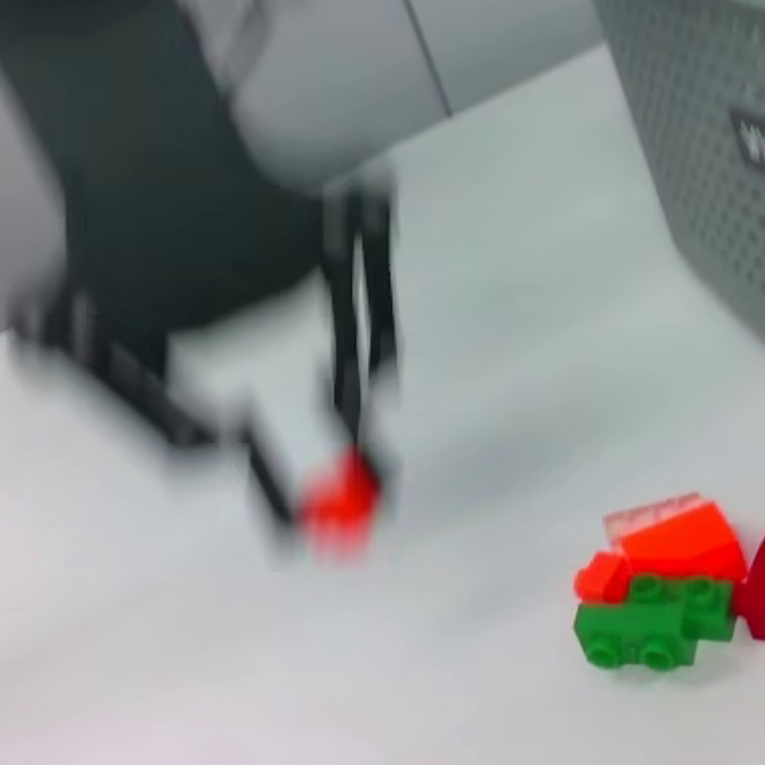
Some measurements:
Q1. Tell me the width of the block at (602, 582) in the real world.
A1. 0.6 inches.

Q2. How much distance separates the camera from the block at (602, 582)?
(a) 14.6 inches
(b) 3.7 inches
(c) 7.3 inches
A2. a

